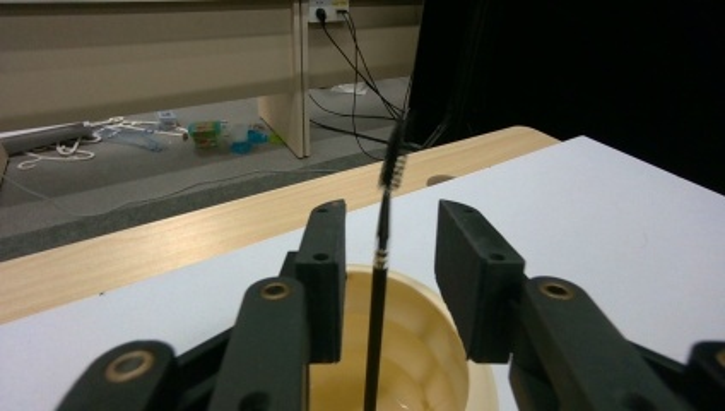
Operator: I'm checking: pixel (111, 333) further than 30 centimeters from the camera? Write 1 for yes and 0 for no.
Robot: 0
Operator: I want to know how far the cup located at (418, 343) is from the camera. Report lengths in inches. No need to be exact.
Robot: Close to 7 inches.
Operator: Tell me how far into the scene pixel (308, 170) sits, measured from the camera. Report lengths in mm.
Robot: I'd estimate 1714 millimeters.
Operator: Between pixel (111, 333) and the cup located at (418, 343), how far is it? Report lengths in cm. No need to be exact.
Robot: About 20 centimeters.
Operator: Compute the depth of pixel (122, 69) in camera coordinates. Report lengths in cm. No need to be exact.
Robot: Estimated at 123 centimeters.
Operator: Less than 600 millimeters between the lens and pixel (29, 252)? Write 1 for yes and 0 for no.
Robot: 0
